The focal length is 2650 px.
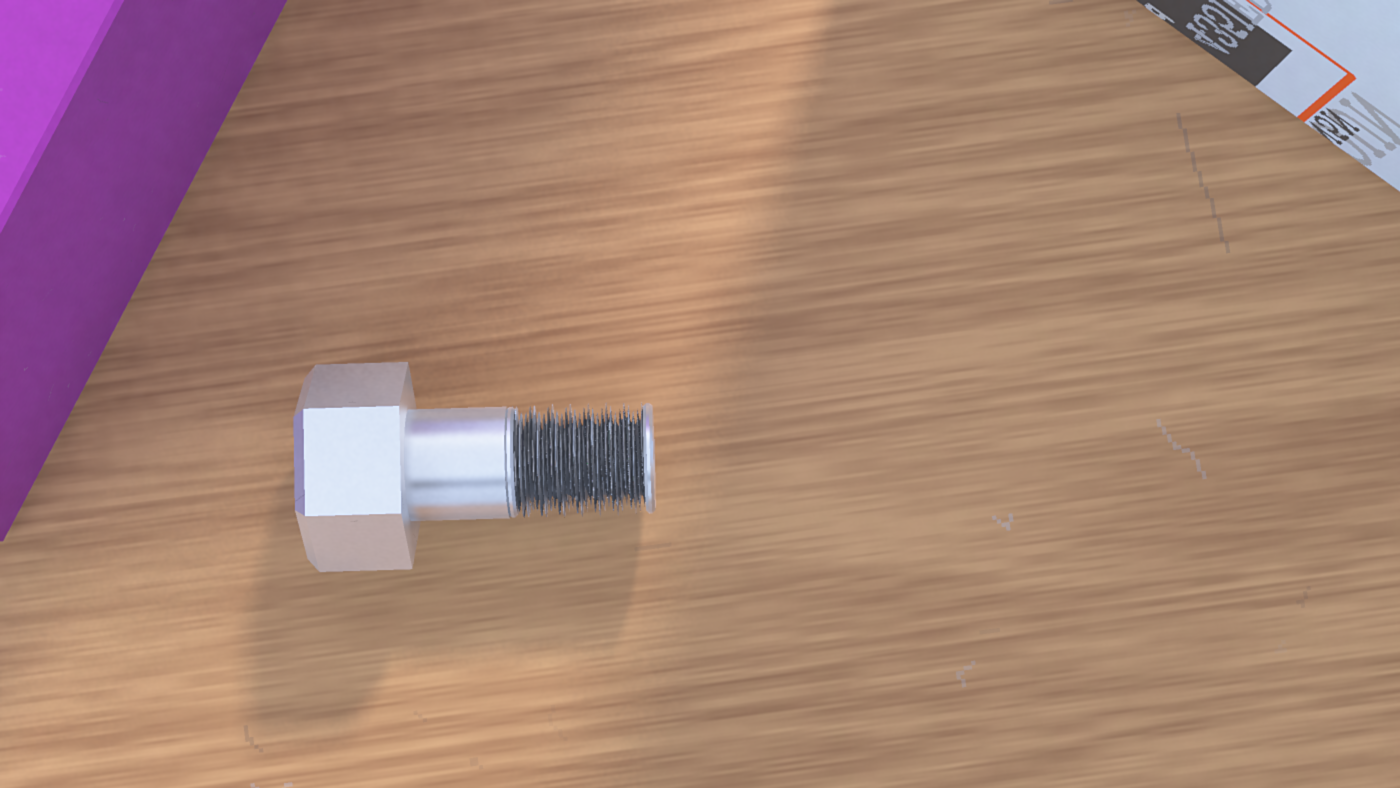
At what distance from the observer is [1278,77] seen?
1.228 ft

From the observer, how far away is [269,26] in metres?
0.383

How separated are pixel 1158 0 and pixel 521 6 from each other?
9.2 centimetres

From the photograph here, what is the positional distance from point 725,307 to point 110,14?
0.105m

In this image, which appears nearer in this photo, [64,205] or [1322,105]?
[64,205]

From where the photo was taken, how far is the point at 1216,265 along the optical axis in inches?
15.09

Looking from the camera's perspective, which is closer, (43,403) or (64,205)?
(64,205)

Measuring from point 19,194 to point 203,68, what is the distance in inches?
2.13

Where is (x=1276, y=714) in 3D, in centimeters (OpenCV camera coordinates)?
(8.2, 4.6, 37.8)

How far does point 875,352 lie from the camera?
1.254ft

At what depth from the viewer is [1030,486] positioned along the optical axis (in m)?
0.380

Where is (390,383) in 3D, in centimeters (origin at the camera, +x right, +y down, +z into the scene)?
(-4.2, -0.1, 36.3)

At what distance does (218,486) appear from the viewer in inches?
14.98

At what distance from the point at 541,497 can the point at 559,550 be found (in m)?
0.017

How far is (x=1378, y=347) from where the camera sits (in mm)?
382

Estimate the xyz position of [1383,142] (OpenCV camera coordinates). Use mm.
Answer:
(95, -35, 369)

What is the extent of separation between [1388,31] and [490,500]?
133 millimetres

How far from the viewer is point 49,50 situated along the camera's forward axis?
0.314m

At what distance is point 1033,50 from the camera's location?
386 mm

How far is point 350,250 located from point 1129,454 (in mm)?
116
